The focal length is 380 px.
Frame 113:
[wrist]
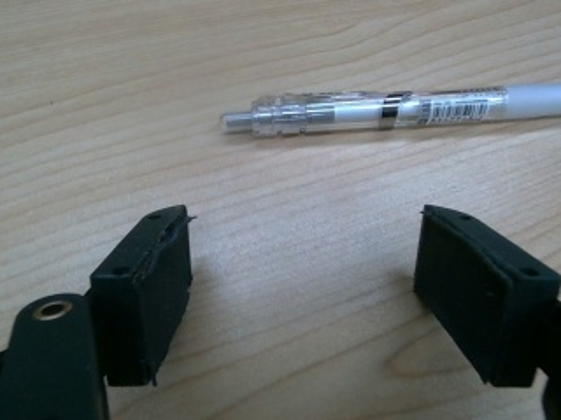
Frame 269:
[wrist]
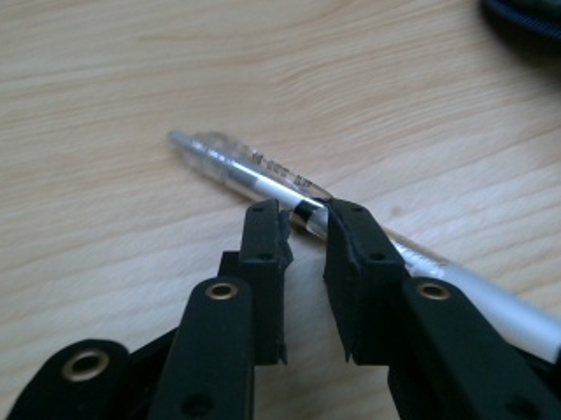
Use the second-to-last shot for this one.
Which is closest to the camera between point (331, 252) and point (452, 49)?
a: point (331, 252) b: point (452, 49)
a
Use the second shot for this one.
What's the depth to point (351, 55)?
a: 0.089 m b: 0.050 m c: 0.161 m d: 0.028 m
c
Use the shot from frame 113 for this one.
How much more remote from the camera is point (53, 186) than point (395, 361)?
0.023 m
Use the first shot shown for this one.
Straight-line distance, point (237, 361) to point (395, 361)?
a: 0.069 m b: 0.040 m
b
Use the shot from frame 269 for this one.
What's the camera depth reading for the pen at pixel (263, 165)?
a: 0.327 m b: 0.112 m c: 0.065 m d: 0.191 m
b
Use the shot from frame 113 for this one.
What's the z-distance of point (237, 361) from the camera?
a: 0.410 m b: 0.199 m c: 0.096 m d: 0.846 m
c
